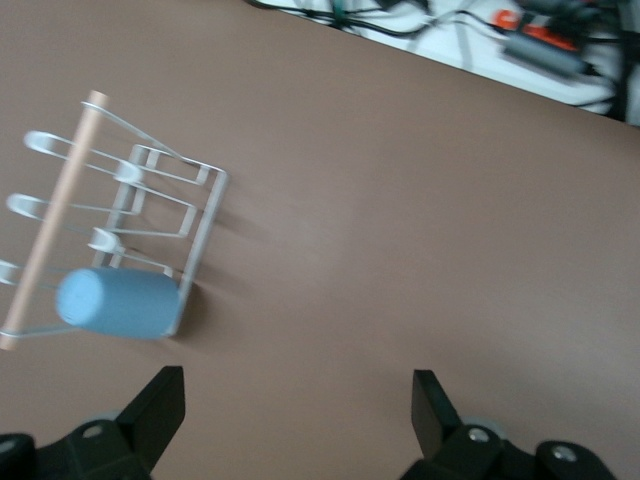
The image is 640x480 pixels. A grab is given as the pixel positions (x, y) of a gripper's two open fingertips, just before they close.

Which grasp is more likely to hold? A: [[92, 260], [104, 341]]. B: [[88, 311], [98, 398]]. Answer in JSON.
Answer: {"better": "A", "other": "finger_hits_object"}

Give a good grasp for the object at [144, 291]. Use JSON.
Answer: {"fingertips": [[95, 344], [115, 257]]}

